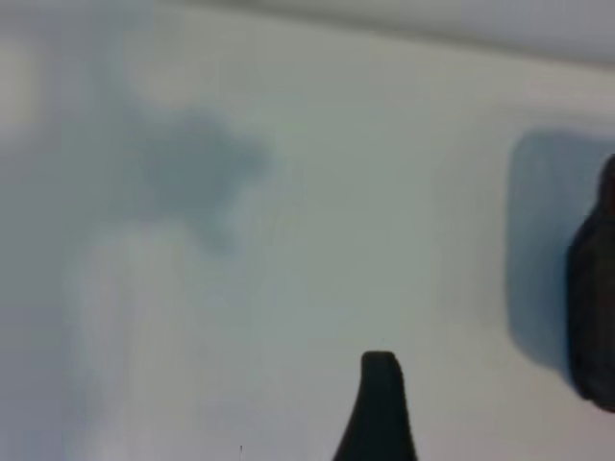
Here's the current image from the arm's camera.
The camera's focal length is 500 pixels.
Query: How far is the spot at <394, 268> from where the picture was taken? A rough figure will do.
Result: Estimated at 42 centimeters.
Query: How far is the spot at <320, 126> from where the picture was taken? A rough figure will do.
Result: Estimated at 44 centimeters.
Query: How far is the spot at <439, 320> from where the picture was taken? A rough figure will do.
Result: Estimated at 41 centimeters.
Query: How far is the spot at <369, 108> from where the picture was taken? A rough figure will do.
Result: Estimated at 45 centimeters.
